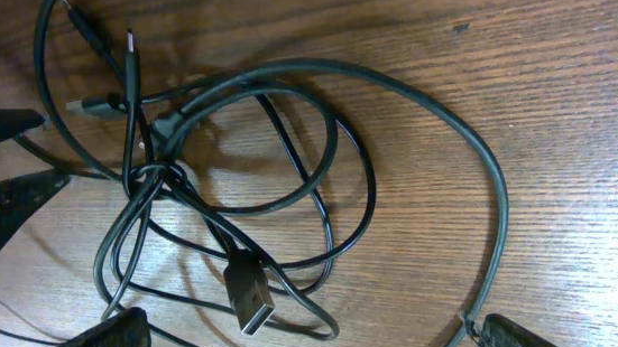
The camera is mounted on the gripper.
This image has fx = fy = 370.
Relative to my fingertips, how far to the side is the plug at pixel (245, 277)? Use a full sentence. The lateral shift required before the jaws line up with the plug at pixel (245, 277) is 3.3 centimeters to the left.
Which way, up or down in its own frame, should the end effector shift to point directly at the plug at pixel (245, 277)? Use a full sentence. In gripper coordinates, pointing straight at the plug at pixel (245, 277) requires the gripper to move down.
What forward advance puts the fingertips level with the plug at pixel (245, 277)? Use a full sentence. The fingertips would draw even with the plug at pixel (245, 277) after a forward move of 6.2 centimeters.
